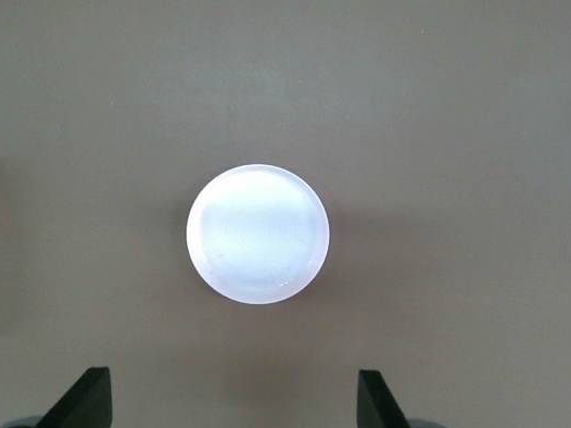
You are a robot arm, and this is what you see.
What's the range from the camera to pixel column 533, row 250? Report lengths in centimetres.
57.4

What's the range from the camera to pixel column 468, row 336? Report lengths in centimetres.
58.7

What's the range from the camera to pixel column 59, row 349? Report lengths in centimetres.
57.4

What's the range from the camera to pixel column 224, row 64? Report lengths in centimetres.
53.1

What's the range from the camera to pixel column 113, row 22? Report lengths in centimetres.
52.0

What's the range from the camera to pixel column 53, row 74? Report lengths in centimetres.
52.7

